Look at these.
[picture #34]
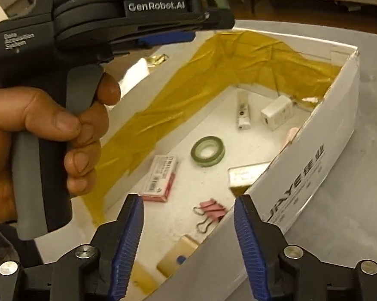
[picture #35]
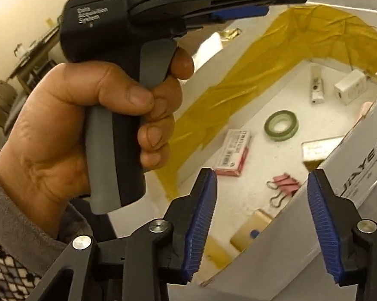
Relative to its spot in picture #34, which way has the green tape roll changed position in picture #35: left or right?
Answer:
Right
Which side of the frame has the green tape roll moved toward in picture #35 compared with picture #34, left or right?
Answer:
Right
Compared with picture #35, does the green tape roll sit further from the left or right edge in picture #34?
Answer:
Right
